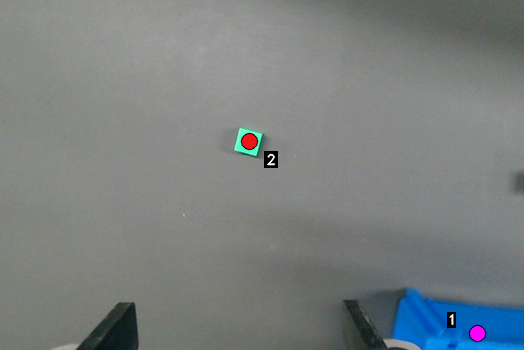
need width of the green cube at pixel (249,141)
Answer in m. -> Around 0.040 meters, I'd say.
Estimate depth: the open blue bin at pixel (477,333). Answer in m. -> 0.508 meters.
